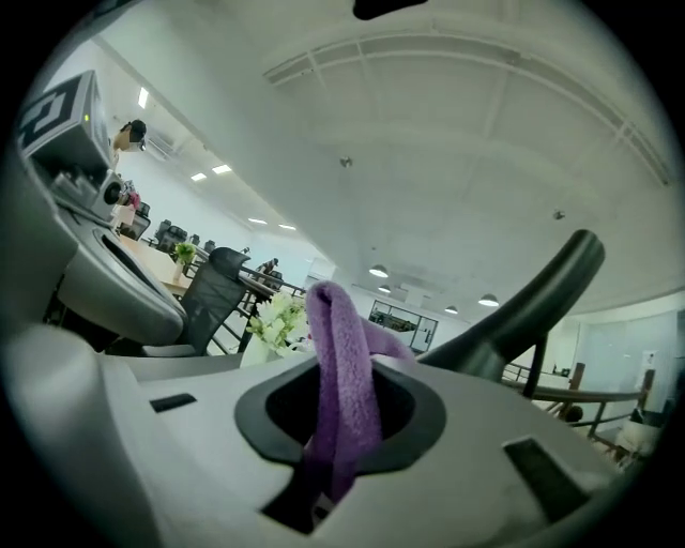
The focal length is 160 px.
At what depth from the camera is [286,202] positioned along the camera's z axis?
2936mm

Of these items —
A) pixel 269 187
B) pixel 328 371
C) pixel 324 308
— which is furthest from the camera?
pixel 269 187

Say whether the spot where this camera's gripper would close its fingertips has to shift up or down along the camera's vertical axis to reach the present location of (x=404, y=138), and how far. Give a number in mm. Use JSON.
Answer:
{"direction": "up", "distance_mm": 2070}

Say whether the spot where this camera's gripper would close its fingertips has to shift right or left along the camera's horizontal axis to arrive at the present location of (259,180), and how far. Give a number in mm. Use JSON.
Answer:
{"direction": "left", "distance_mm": 1347}

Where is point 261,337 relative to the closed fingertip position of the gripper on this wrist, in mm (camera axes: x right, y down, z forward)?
(-237, 152, 331)

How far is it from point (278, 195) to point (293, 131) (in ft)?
3.746

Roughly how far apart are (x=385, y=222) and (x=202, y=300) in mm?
4090

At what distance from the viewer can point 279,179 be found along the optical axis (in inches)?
98.75

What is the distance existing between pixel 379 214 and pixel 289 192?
86.56 inches

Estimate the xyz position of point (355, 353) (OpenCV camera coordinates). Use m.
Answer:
(0.007, 0.041, 0.073)

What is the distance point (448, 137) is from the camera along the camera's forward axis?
1679 mm

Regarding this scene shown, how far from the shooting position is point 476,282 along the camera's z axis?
15.499 ft

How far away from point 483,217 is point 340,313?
411.1 centimetres

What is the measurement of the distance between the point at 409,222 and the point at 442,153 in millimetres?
1907

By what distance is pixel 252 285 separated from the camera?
1016 millimetres

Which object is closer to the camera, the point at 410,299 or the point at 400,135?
the point at 400,135

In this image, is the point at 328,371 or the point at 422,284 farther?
the point at 422,284

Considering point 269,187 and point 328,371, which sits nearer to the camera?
point 328,371

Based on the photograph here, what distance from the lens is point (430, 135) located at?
177.5 centimetres

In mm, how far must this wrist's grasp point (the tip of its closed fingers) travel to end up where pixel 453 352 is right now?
97

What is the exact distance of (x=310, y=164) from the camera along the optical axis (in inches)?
104.71

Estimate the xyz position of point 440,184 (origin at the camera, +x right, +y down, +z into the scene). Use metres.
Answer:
(1.808, -1.576, 2.513)

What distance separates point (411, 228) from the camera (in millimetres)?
3945

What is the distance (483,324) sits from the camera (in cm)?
10.6

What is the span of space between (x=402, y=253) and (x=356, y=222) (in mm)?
1935

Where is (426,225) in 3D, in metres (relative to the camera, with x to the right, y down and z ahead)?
(2.075, -1.102, 3.652)

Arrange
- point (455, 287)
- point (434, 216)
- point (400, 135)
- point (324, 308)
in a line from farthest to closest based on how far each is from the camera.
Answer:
point (455, 287)
point (434, 216)
point (400, 135)
point (324, 308)
